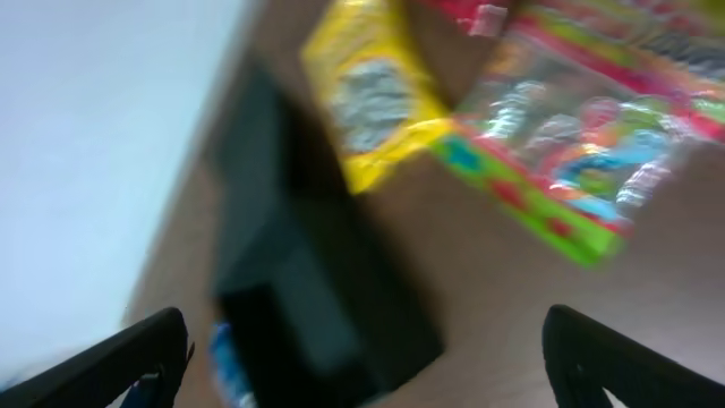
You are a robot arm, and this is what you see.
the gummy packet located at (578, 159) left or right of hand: Right
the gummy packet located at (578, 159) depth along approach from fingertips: 13.7 cm
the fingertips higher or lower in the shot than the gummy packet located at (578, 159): Lower
